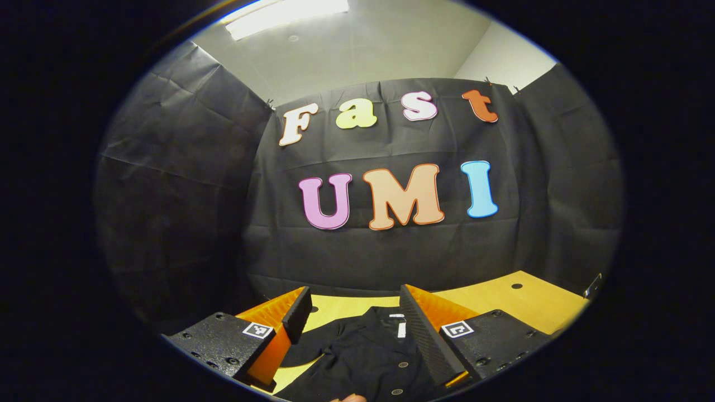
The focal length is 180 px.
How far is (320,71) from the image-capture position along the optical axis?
4.192 feet

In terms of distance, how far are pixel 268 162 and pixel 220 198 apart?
439 millimetres

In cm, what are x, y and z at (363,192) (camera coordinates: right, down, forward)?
(3.0, -5.3, 78.8)

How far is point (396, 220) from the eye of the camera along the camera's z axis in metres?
0.739

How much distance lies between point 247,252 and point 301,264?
0.365 metres

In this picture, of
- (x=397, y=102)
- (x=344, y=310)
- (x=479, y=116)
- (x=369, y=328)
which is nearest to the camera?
(x=369, y=328)

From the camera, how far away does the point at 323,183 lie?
33.79 inches

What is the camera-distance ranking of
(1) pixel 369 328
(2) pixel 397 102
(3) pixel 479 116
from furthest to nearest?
(2) pixel 397 102
(3) pixel 479 116
(1) pixel 369 328

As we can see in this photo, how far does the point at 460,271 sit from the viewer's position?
65.7cm

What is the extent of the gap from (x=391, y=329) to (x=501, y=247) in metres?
0.610

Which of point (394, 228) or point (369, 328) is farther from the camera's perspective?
point (394, 228)

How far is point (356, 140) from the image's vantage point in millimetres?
836

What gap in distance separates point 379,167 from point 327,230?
41.0 cm

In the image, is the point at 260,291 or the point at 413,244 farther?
the point at 260,291

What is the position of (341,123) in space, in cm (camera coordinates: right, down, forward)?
(-8.5, -49.5, 87.7)

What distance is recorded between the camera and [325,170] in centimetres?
86.5

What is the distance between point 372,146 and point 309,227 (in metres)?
0.544

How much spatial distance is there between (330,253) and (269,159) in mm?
759

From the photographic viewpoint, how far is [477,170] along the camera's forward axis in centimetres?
64.7

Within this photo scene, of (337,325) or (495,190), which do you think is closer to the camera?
(337,325)

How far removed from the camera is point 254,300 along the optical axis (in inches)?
32.75

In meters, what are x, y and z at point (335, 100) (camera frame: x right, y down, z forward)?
(-0.131, -0.725, 0.919)

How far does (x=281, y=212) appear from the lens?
914 millimetres
